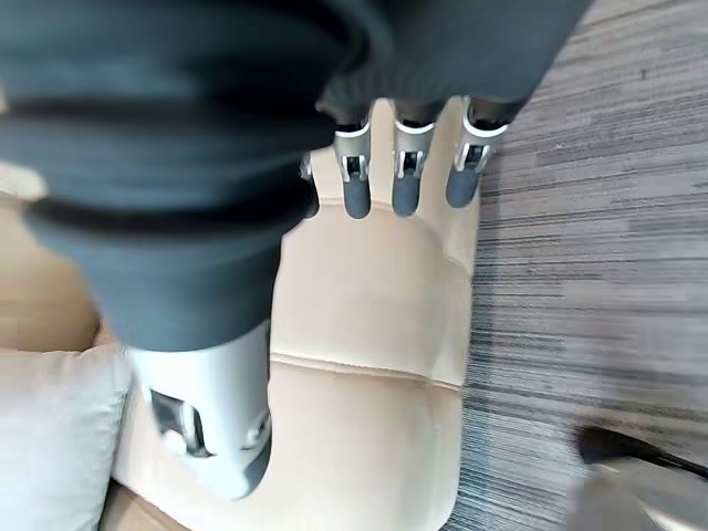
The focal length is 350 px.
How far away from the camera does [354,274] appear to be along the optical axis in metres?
0.36

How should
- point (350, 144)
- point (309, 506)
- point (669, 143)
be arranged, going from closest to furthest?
point (350, 144) < point (309, 506) < point (669, 143)

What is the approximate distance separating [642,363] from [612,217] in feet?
0.78

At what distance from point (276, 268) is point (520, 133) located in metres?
0.79

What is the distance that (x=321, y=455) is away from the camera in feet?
1.04

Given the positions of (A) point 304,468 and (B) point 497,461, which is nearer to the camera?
(A) point 304,468

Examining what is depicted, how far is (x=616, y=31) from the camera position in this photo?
0.66 metres

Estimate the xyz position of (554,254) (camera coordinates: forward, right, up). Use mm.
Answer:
(611, 379, 47)

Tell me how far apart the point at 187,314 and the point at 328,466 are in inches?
11.97

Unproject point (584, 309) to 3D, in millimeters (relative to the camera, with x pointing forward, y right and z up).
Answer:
(570, 402, -44)

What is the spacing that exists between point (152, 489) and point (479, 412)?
50.9 cm

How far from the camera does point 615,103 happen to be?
2.052ft

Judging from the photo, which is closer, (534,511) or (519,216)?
(534,511)

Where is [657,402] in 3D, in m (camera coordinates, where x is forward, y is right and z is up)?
(0.499, 0.460, -0.173)

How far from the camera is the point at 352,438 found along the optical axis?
0.32 meters

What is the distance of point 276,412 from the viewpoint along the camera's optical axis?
0.34 metres

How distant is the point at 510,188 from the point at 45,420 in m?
0.81

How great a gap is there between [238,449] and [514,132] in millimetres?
809

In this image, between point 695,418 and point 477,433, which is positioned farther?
point 477,433

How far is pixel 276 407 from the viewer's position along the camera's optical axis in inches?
13.38

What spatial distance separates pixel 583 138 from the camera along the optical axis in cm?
63.6

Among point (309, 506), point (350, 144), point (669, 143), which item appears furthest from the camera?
point (669, 143)

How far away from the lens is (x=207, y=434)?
6.8cm
